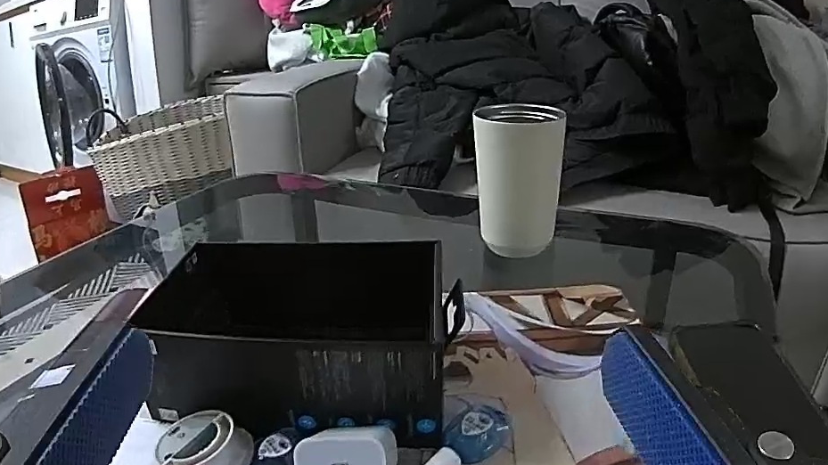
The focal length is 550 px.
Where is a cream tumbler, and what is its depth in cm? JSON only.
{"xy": [518, 180], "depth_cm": 46.0}
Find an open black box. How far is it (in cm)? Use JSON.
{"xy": [304, 345], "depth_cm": 25.9}
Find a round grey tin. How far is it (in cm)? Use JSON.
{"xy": [201, 453], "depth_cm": 23.8}
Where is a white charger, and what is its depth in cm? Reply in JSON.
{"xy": [346, 458], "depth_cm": 22.2}
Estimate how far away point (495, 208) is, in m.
0.483
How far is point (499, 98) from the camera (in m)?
1.014
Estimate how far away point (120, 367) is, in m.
0.092
